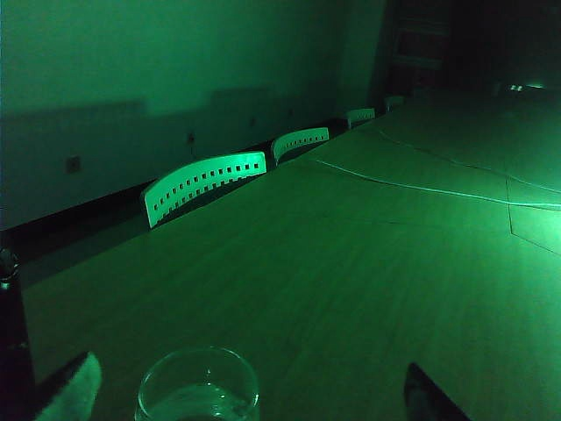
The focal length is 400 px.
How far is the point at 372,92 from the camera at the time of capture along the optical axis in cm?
556.2

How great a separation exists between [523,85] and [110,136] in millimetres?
3592

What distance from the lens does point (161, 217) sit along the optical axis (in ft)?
2.932

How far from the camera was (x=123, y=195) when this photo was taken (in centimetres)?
279.8

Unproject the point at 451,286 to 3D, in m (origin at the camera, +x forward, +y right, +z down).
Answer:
(0.750, 0.312, 0.144)

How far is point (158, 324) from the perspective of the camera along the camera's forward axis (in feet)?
1.880

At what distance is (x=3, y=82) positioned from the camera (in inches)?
76.61

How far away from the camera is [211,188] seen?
1.109 meters

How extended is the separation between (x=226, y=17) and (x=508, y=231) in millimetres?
2888

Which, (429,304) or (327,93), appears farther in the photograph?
(327,93)

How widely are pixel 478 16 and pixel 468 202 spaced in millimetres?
3802

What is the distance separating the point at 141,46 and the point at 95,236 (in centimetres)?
124.7

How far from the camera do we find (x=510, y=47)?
3.816 m

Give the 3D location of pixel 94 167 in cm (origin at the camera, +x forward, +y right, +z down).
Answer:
(254.0, -121.3, -26.7)

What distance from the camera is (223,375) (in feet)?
0.757

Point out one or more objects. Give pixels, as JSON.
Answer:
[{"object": "stemmed glass", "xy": [199, 391]}, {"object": "thin cable", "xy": [421, 189]}]

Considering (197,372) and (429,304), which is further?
(429,304)

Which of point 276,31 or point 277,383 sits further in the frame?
point 276,31
